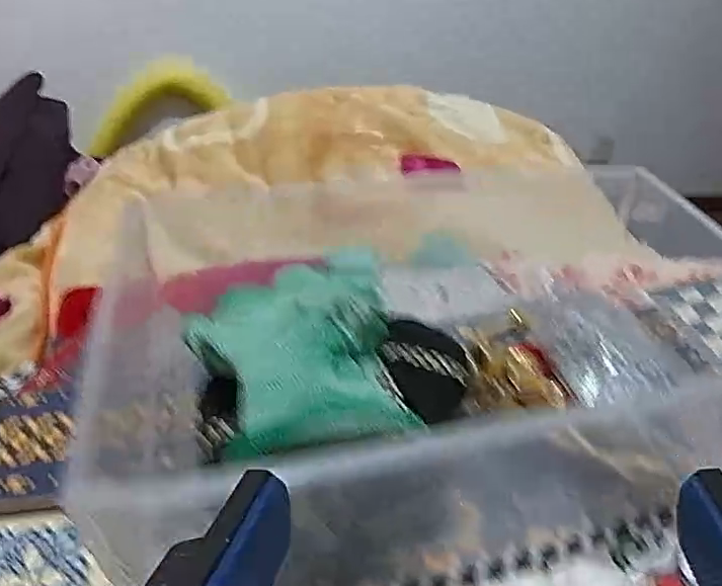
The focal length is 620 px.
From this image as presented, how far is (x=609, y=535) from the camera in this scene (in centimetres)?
20.1

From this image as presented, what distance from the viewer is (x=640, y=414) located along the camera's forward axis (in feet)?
0.52

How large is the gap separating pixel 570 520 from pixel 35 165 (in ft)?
2.69

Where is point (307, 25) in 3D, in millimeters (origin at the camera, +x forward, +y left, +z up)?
(1461, 156, 664)

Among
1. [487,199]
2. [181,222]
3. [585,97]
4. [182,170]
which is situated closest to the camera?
[181,222]

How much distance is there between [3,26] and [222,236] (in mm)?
1428

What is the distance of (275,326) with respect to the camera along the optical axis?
20.3cm

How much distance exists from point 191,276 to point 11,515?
0.440 ft

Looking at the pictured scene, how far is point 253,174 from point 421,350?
585 mm

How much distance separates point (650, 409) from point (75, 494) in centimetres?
15.4

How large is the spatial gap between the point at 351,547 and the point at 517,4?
1.68 metres

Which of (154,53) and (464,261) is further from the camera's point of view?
(154,53)

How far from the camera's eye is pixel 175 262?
0.28 meters

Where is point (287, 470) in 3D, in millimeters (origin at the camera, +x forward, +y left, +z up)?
(143, 18, -41)

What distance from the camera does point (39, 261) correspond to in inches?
25.51

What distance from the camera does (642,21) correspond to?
1646 mm

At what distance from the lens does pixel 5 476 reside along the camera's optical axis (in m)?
0.23

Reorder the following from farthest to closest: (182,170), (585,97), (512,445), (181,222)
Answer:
(585,97), (182,170), (181,222), (512,445)

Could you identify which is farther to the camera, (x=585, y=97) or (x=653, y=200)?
(x=585, y=97)

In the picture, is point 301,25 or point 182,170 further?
point 301,25

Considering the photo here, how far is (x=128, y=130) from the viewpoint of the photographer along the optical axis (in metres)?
1.45

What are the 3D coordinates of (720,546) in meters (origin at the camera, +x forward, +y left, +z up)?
(0.079, -0.055, -0.040)

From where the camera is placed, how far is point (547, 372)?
8.88 inches
